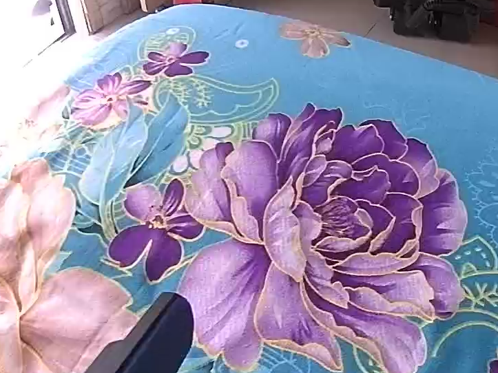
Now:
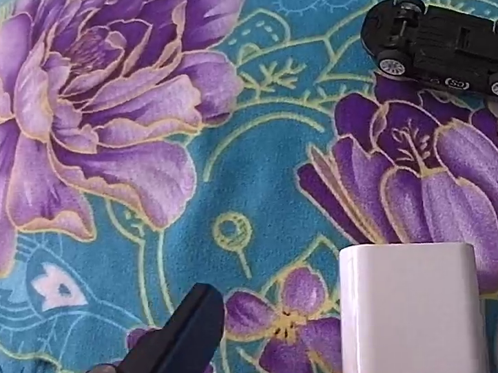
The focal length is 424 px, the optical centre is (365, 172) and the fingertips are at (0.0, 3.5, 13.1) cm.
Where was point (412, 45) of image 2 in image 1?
out of view
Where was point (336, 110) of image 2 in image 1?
out of view
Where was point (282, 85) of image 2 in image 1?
[489, 302]
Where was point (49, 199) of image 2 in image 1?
[300, 329]
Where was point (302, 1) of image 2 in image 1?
out of view
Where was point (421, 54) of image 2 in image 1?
out of view
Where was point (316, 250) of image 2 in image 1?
out of view
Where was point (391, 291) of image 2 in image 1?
out of view
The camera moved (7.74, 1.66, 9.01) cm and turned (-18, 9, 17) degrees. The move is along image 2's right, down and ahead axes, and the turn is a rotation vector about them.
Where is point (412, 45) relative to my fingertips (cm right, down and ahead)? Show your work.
In image 1: out of view, so can't triangulate
Depth ≈ 15.9 cm
Right of the camera ≈ 1.8 cm
Down from the camera ≈ -5.0 cm
From the fingertips = (right, down, depth) − fingertips = (1.8, -5.0, 15.9) − (0.0, 3.5, 13.1) = (1.8, -8.5, 2.8) cm
Would closing now pinch that exact spot? no
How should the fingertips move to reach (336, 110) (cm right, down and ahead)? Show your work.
In image 1: out of view, so can't triangulate
Depth ≈ 16.6 cm
Right of the camera = (x − centre x) × depth ÷ focal length = (336 − 365) × 16.6 ÷ 424 = -1.1 cm
Down from the camera = (y − centre y) × depth ÷ focal length = (110 − 172) × 16.6 ÷ 424 = -2.4 cm
From the fingertips = (right, down, depth) − fingertips = (-1.1, -2.4, 16.6) − (0.0, 3.5, 13.1) = (-1.1, -5.9, 3.5) cm
Would closing now pinch that exact spot? no
